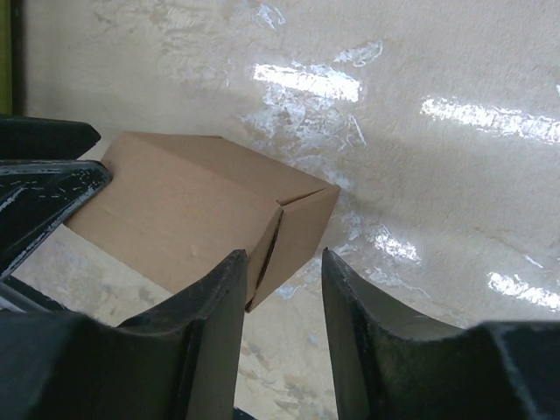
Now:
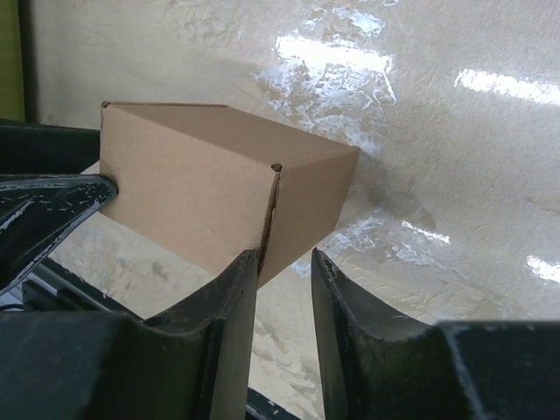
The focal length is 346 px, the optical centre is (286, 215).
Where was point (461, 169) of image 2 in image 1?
[421, 203]
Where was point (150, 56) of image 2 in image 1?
[142, 96]
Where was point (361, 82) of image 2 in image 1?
[336, 128]
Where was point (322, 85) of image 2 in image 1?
[302, 129]
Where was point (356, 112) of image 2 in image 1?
[332, 153]
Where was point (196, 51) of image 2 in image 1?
[187, 94]
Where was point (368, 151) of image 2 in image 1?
[343, 187]
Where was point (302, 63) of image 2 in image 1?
[284, 109]
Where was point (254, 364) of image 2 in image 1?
[240, 383]
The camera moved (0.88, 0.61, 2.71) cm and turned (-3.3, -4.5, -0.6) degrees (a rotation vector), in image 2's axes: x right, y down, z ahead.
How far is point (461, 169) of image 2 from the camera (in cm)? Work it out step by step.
Same point in image 1: (421, 203)
Lens distortion: small
With the camera's turn undone = (421, 203) rotated by (3.3, 4.5, 0.6) degrees = (454, 184)
Disparity in y = 184 − 169 = 15 px
Pixels from centre = 184 − 215 = -31 px
Depth = (focal length × move down − pixels from centre × move ahead) / disparity = (346 × 0.61 − (-31) × 2.71) / 15 = (211.06 − (-84.01)) / 15 = 295.07 / 15 = 19.7 cm
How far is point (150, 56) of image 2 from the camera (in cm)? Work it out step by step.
Same point in image 1: (142, 96)
Lens distortion: small
With the camera's turn undone = (142, 96) rotated by (3.3, 4.5, 0.6) degrees = (172, 76)
Disparity in x = 172 − 150 = 22 px
Pixels from centre = 172 − 286 = -114 px
Depth = (focal length × move right − pixels from centre × move ahead) / disparity = (346 × 0.88 − (-114) × 2.71) / 22 = (304.48 − (-308.94)) / 22 = 613.42 / 22 = 27.9 cm
